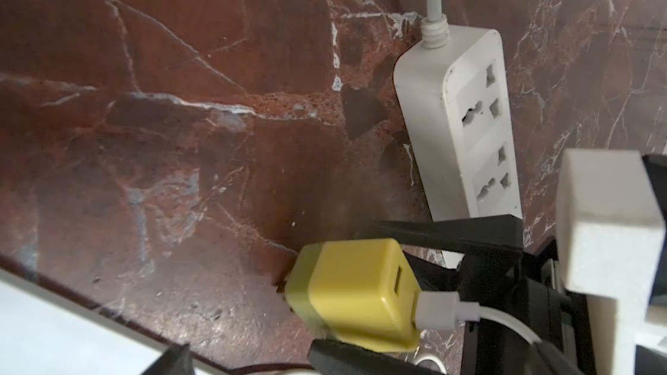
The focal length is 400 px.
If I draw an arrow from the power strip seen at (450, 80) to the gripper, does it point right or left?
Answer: left
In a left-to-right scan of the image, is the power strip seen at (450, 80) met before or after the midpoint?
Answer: after
